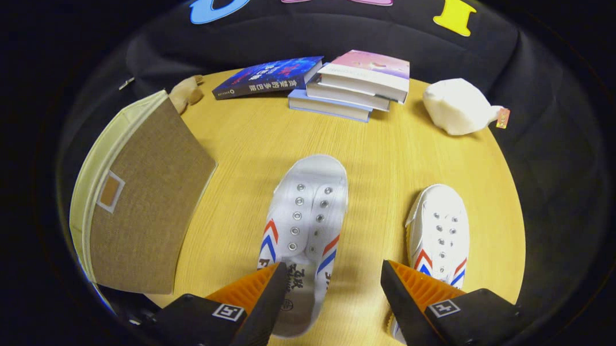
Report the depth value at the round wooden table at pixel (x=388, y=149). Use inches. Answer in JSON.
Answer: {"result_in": 11.9}
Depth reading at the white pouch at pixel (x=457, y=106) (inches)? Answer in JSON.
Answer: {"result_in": 10.0}
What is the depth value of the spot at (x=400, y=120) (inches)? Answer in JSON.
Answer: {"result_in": 14.0}
